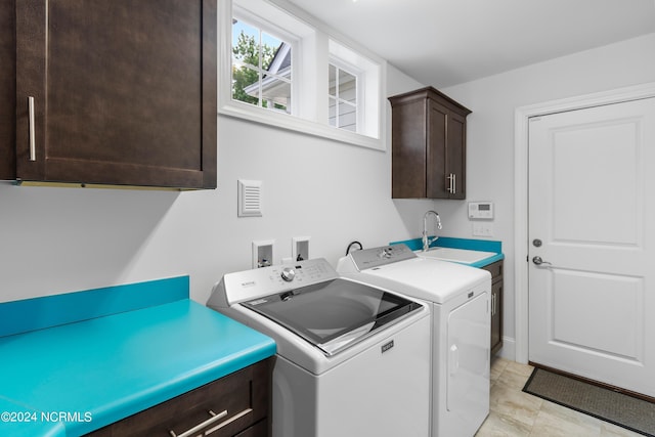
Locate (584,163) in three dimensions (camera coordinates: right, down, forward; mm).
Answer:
(1900, -408, 2420)

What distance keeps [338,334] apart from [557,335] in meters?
2.36

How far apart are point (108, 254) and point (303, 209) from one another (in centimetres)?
100

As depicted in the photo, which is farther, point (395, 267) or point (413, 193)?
point (413, 193)

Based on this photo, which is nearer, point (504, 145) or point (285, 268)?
point (285, 268)

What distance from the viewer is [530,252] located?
2695 mm

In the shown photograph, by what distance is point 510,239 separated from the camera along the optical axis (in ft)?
9.05

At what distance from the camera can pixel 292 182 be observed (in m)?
1.89

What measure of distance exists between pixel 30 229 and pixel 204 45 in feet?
2.78

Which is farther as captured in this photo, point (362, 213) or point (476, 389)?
point (362, 213)

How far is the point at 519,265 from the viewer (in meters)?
2.71

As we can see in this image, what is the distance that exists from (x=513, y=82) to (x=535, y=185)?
2.92ft

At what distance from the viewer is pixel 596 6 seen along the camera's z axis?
186 centimetres

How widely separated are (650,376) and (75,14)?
11.6 ft

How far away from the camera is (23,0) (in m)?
0.79

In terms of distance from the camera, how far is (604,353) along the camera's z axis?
238cm

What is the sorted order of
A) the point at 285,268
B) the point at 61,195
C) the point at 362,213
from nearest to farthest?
the point at 61,195 → the point at 285,268 → the point at 362,213

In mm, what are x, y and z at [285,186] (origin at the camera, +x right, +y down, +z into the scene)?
(-239, -179, 1847)

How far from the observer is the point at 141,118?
39.0 inches

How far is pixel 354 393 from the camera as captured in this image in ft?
3.53

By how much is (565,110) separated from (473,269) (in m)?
1.57

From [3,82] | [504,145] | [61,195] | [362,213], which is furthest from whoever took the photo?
[504,145]

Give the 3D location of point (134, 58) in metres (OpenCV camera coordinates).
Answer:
(-0.57, -0.47, 0.98)
